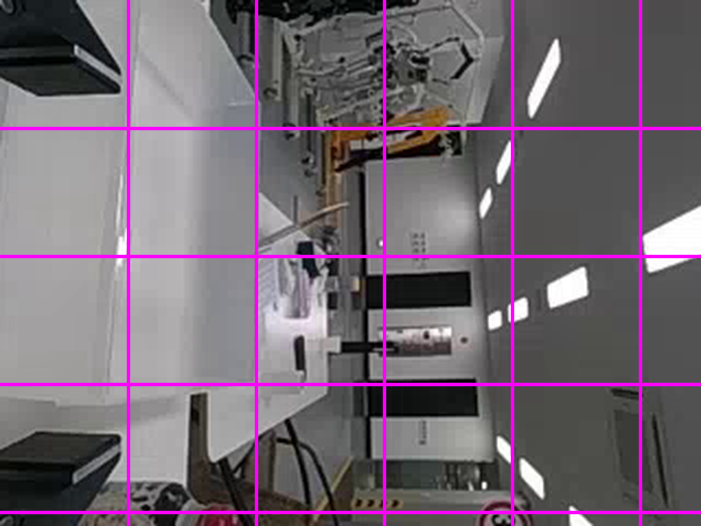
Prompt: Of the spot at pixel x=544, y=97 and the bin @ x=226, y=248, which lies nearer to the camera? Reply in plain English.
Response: The bin @ x=226, y=248 is nearer.

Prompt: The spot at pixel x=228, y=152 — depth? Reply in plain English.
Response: The spot at pixel x=228, y=152 sits about 0.58 meters away.

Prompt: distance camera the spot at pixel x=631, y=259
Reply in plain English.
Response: Depth: 3.54 meters.

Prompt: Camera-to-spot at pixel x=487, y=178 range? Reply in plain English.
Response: 9.58 meters or so.

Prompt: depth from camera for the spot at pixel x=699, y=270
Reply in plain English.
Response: Close to 2.68 meters.

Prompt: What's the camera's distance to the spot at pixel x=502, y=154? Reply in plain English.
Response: Roughly 8.09 meters from the viewpoint.

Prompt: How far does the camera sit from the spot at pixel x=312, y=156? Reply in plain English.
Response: 5.19 meters from the camera.

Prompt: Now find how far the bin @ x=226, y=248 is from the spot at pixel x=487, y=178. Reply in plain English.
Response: The distance is about 9.63 meters.

